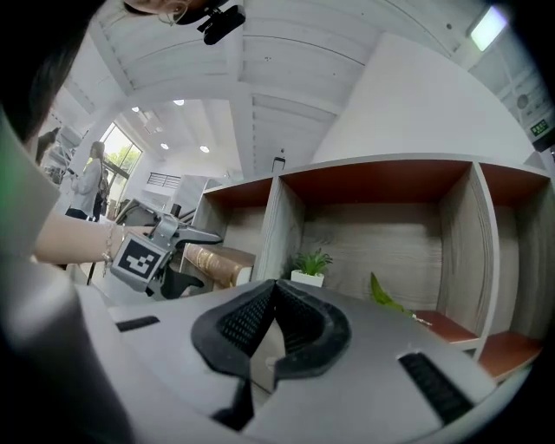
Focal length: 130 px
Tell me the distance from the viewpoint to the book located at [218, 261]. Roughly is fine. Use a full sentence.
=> From where the picture was taken, the book located at [218, 261] is about 21 cm away.
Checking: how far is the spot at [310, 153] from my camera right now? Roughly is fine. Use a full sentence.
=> Looking through the camera, the spot at [310, 153] is about 219 cm away.
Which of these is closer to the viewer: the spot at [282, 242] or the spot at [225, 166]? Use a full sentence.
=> Weighing the spot at [282, 242] against the spot at [225, 166] for camera distance, the nearer is the spot at [282, 242].
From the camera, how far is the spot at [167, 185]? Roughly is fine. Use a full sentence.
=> The spot at [167, 185] has a depth from the camera of 527 cm.
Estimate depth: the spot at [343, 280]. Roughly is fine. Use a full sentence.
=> The distance from the camera to the spot at [343, 280] is 23 cm.
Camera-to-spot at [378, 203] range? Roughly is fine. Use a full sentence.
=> The distance from the camera to the spot at [378, 203] is 24 cm.
